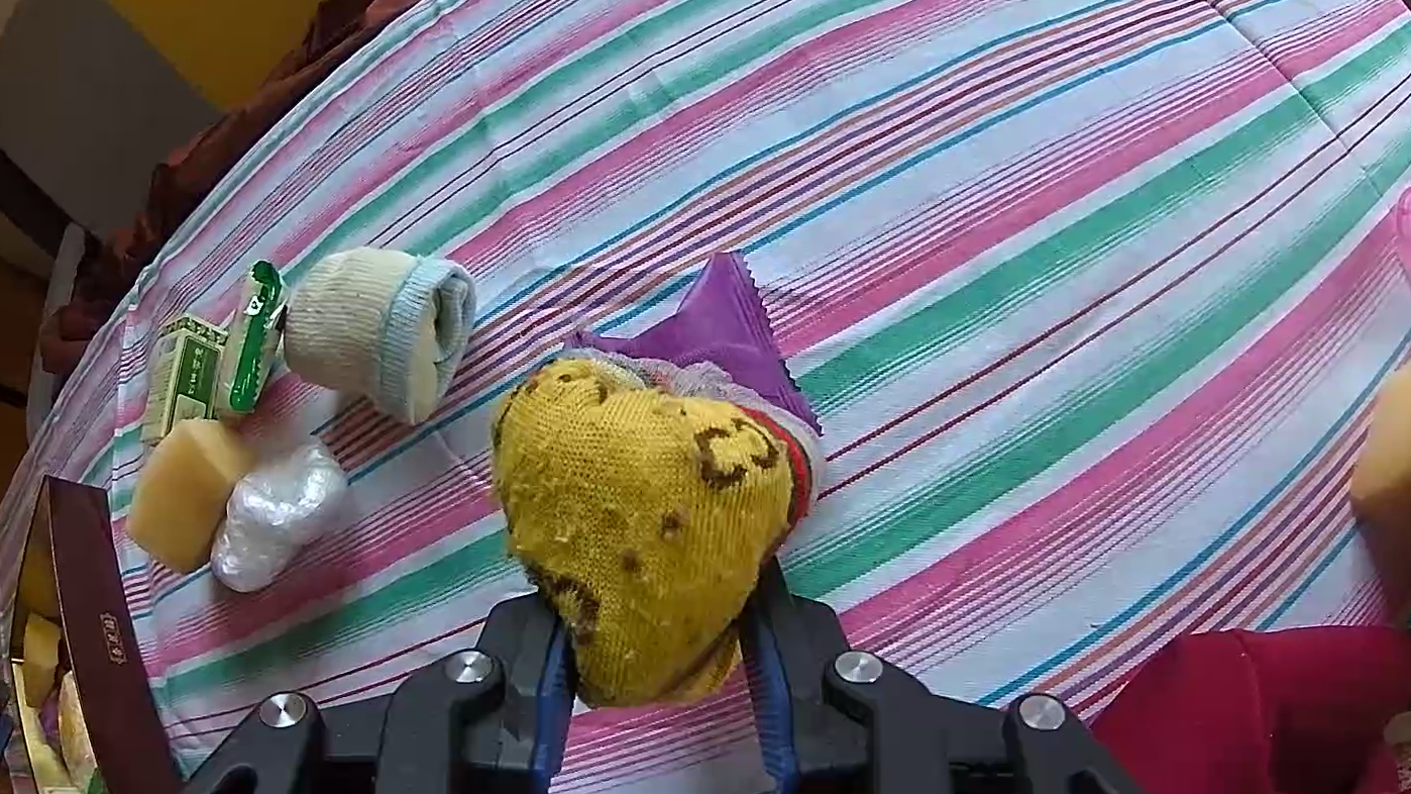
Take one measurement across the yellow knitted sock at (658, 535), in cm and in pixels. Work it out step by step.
Physical size ≈ 4.3 cm
Edge pixels: (504, 517), (776, 549)
Size in the image = √((776 − 504)² + (549 − 517)²) = 274 px
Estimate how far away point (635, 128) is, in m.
0.23
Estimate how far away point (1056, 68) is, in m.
0.17
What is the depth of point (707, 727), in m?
0.15
